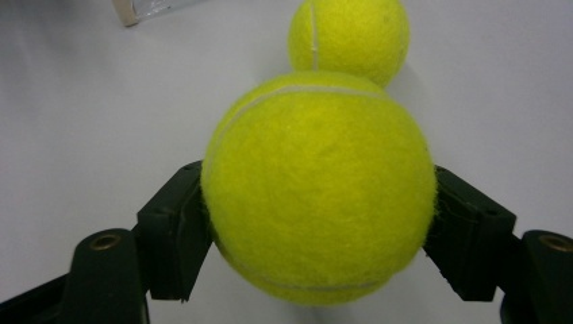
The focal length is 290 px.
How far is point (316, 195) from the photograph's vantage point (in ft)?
0.202

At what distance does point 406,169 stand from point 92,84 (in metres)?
0.214

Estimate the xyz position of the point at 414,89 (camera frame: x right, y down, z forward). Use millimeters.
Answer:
(85, -48, 193)

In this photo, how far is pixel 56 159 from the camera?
0.180m

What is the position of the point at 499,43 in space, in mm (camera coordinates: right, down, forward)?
(150, -83, 205)

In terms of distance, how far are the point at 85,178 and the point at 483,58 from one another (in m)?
0.270

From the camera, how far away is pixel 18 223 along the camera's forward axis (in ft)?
0.550

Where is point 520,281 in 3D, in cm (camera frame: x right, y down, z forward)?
(5.0, 2.6, 6.2)

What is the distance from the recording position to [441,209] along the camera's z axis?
3.22 inches

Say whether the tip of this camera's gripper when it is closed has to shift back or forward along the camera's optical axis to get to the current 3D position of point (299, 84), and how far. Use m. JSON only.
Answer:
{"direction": "back", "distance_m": 0.041}

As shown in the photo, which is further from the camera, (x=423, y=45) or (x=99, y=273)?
(x=423, y=45)

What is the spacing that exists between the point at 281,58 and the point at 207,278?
0.147 meters

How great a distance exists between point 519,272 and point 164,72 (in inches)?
8.29

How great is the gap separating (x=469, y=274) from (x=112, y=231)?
8.5 centimetres

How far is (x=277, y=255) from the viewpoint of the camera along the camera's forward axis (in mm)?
65

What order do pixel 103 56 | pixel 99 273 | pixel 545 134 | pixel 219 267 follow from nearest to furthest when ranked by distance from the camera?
pixel 99 273, pixel 219 267, pixel 545 134, pixel 103 56

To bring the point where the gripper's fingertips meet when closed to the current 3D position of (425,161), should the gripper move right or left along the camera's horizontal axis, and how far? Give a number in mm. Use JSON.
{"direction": "right", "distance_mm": 25}

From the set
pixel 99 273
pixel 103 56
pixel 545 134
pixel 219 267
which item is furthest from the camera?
pixel 103 56

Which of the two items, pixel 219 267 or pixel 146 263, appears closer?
pixel 146 263

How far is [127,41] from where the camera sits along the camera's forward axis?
211mm

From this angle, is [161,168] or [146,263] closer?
[146,263]

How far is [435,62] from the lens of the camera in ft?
0.657

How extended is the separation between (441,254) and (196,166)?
3.01 inches

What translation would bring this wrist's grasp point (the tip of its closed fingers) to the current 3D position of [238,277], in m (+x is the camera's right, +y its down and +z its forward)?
(-0.034, 0.055, 0.044)

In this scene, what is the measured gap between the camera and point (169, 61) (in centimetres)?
20.4

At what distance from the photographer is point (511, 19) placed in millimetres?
212

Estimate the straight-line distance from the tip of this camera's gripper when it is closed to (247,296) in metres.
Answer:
0.082
